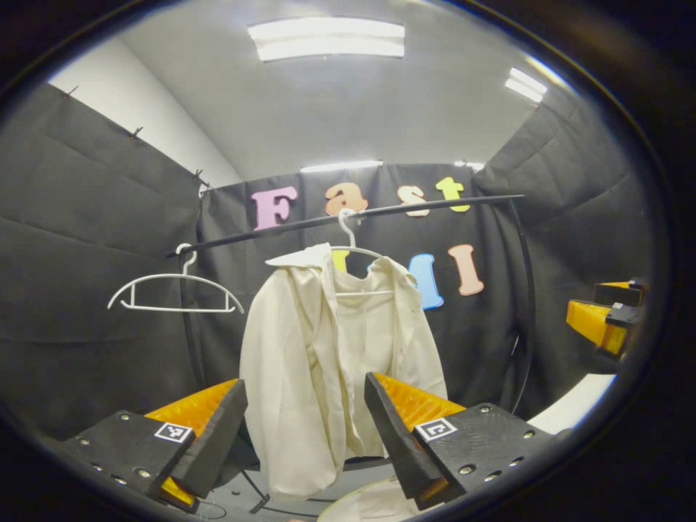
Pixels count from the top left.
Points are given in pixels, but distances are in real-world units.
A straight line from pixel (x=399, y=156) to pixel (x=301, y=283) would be 3.09 metres long.
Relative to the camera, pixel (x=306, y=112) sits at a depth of 2.20 metres.
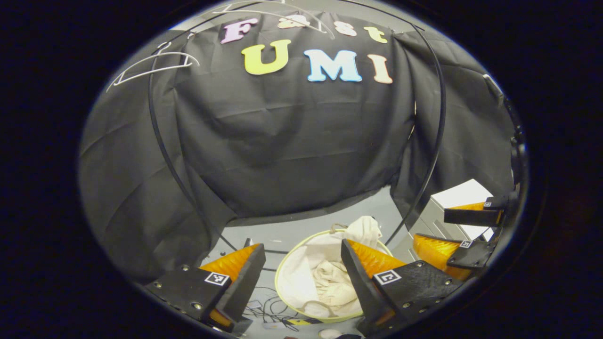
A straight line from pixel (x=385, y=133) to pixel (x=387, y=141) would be 0.08 metres long.
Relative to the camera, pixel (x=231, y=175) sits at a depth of 0.90 metres.
